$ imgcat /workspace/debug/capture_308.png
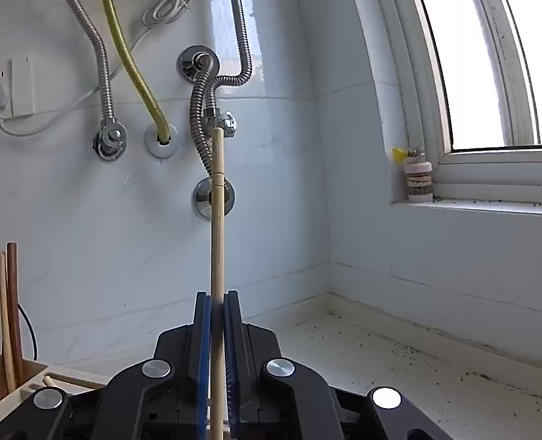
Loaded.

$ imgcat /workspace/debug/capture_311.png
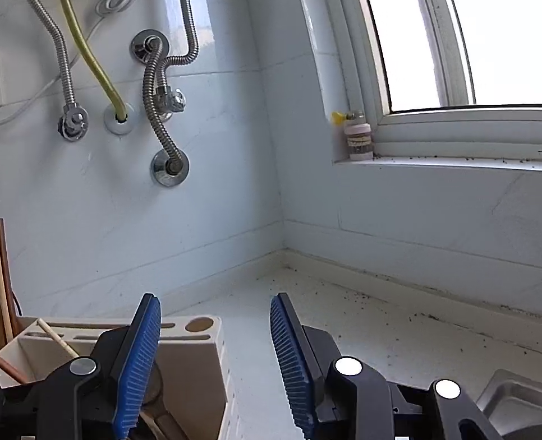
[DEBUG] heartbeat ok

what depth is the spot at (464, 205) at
0.398 meters
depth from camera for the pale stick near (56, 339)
0.187 meters
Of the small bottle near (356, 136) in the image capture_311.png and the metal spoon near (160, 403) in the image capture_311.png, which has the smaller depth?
The metal spoon
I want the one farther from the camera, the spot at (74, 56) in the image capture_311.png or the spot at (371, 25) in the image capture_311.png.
The spot at (371, 25) in the image capture_311.png
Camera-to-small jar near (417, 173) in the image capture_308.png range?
0.477 meters
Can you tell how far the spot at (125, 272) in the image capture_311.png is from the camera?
0.521 meters
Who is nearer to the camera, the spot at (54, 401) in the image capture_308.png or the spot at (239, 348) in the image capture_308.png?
The spot at (54, 401) in the image capture_308.png
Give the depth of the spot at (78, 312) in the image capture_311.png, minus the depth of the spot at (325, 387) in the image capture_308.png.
0.404 meters
